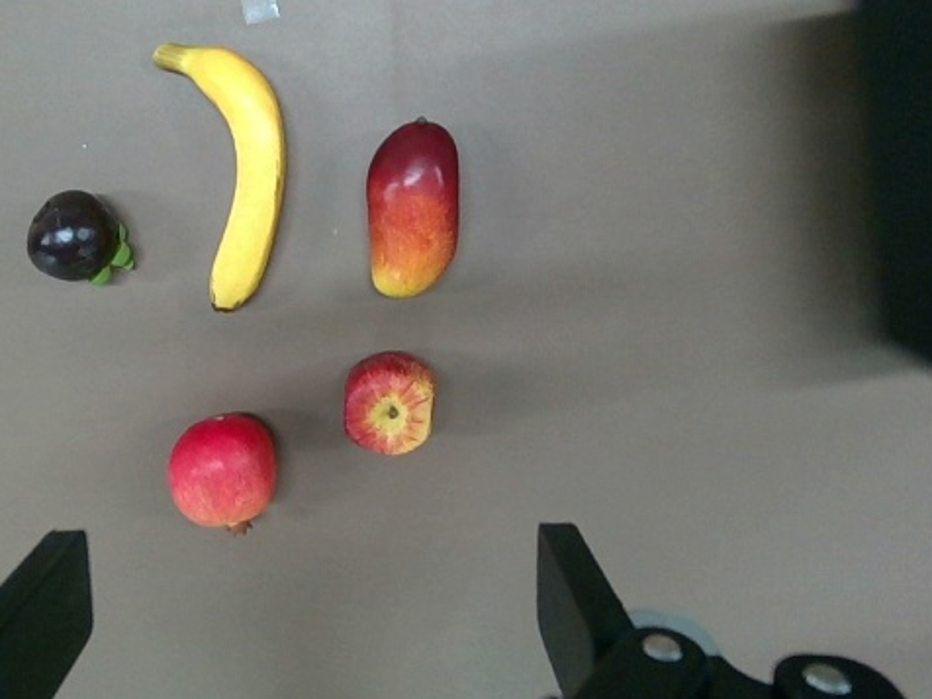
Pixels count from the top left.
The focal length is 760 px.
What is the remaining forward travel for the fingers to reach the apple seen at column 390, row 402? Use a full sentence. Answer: The approach depth from the fingertips to the apple seen at column 390, row 402 is about 13.9 in.
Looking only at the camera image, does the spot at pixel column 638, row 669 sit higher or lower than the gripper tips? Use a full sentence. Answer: The spot at pixel column 638, row 669 is lower in the camera image.
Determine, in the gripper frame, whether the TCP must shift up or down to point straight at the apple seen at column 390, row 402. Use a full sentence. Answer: For pointing at the apple seen at column 390, row 402, the required vertical shift in the gripper's own frame is down.
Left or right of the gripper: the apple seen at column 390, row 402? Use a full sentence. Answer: To bring the tool in line with the apple seen at column 390, row 402, nudge it right.
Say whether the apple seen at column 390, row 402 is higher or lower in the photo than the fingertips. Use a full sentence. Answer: In the photo, the apple seen at column 390, row 402 appears higher than the fingertips.
